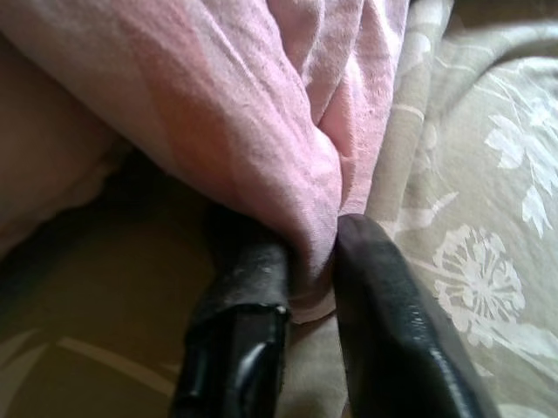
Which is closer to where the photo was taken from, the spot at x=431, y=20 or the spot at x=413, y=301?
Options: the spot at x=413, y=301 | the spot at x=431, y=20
the spot at x=413, y=301
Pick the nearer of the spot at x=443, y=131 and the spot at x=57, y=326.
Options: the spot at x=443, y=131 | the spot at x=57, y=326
the spot at x=57, y=326
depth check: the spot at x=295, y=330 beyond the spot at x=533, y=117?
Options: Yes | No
No
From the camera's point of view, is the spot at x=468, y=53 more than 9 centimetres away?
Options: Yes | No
Yes
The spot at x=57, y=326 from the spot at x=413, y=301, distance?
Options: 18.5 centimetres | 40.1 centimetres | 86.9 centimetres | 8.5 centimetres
8.5 centimetres
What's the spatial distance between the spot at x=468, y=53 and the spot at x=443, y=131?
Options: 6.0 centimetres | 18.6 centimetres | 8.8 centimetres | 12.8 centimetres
6.0 centimetres
